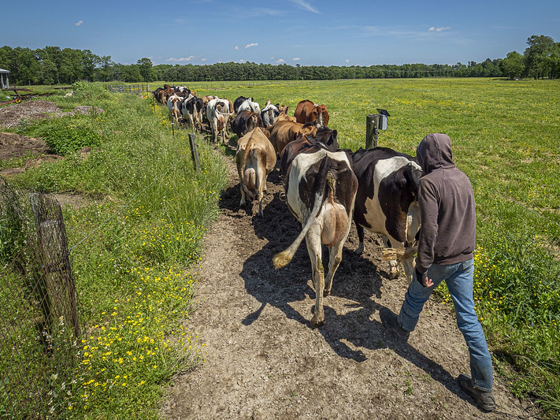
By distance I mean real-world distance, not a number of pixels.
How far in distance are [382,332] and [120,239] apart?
450 centimetres

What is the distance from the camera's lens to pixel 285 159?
706 centimetres

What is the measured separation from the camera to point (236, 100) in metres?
19.8

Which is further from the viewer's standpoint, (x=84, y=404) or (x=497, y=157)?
(x=497, y=157)

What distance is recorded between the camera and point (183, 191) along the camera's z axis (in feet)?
23.5

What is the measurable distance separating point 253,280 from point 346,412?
101 inches

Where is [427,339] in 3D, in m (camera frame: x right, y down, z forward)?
(1.86, 1.63, 3.91)

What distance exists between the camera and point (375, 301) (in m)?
4.63

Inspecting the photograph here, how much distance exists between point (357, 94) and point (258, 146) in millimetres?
37624

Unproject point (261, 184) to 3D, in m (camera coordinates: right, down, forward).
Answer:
(-0.43, -0.58, 7.20)

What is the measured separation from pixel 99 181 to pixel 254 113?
633cm

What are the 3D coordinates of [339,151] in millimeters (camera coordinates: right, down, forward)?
(1004, -988, 5259)

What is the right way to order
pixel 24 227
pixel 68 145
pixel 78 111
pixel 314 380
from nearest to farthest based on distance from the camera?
pixel 314 380 < pixel 24 227 < pixel 68 145 < pixel 78 111

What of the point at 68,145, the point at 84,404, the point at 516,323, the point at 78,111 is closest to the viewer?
the point at 84,404

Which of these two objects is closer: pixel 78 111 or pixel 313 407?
pixel 313 407

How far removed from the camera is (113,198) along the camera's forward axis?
7.53 meters

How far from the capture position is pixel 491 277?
4.71 m

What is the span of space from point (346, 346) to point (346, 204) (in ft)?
6.08

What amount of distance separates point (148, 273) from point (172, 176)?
12.0 ft

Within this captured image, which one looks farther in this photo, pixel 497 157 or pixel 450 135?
pixel 450 135

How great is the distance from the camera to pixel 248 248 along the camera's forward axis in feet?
20.2

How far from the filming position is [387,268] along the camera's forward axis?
5.46 metres

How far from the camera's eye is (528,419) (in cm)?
289
